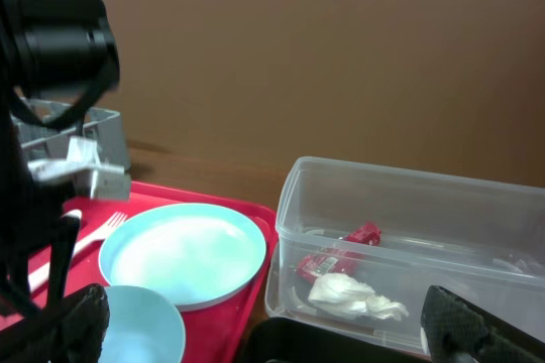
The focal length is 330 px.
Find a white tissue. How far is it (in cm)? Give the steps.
Position in the image: (341, 295)
Endpoints: (315, 283), (389, 318)
Apparent size = √((389 − 315)² + (318 − 283)²) = 82 px
Physical size ≈ 7.1 cm
Distance from the camera = focal length × physical size ÷ apparent size = 330 × 7.1 ÷ 82 = 28.6 cm
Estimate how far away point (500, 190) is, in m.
0.38
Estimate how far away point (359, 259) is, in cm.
26.3
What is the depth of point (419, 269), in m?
0.26
